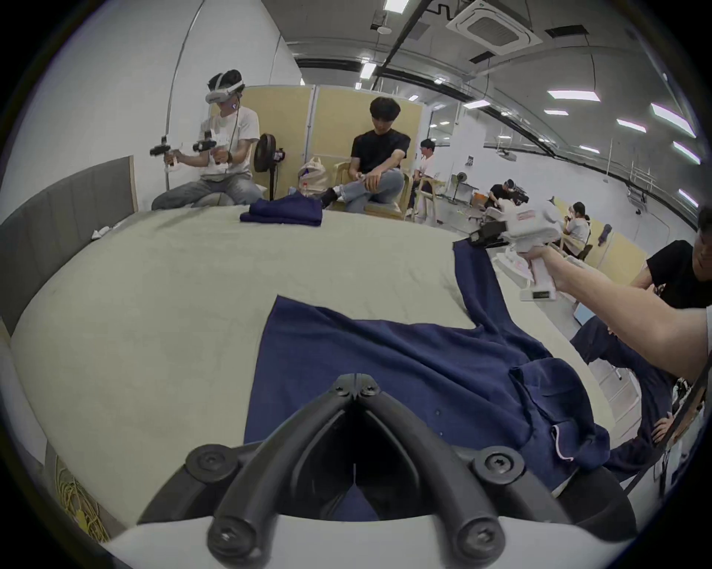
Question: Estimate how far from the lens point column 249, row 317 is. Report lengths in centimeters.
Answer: 33.9 cm.

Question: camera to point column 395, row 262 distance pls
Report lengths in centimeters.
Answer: 60.4 cm.

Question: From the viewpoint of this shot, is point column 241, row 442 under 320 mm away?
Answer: Yes.

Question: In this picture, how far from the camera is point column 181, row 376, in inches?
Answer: 8.4 in.

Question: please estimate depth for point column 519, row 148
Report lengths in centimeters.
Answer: 550.3 cm.

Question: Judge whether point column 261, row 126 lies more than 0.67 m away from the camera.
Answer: Yes.

